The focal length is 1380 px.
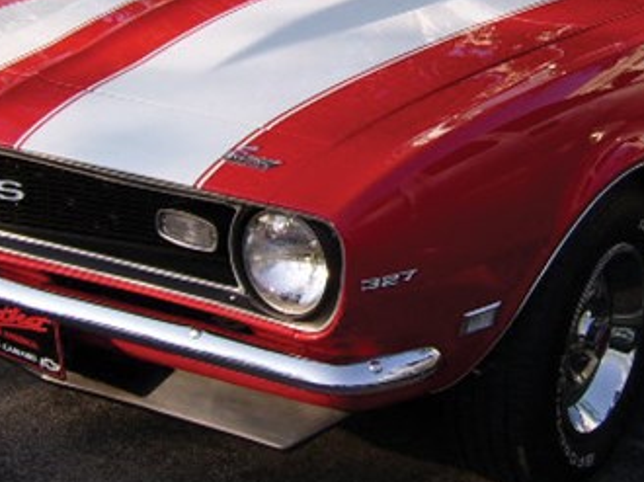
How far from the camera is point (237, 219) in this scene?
283cm

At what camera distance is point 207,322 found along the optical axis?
293 centimetres

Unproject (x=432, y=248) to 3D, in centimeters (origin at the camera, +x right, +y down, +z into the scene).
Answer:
(23, 2, 282)

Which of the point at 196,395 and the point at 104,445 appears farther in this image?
the point at 104,445

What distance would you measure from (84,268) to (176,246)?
215 millimetres

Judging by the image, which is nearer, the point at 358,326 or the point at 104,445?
the point at 358,326

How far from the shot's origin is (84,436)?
3.70 m

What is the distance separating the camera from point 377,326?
110 inches

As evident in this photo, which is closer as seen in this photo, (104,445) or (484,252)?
(484,252)

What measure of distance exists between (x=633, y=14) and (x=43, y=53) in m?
1.60

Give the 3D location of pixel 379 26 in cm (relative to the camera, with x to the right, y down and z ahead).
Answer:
(15, -55, 351)

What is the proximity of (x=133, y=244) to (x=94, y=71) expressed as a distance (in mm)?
473

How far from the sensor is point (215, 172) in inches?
111

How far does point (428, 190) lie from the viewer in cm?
279

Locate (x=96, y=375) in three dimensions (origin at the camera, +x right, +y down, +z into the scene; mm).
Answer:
(-506, 302, 3133)

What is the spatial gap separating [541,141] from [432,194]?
15.6 inches

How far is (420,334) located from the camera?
9.40 ft

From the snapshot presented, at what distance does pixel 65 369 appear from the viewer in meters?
3.15

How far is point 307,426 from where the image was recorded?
114 inches

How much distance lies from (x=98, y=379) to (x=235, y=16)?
1.03 metres

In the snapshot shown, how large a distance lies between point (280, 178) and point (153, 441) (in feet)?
3.87
